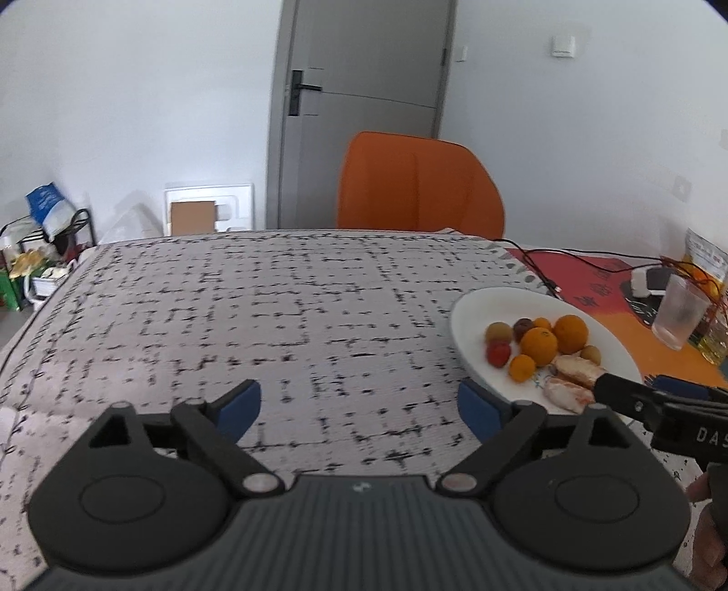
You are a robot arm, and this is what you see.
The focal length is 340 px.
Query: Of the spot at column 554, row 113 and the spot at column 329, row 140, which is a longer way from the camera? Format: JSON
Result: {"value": "spot at column 329, row 140"}
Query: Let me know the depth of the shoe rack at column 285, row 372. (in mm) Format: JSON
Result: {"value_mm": null}
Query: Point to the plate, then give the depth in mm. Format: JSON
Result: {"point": [468, 318], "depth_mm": 311}
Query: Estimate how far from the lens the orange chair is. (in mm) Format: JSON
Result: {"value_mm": 827}
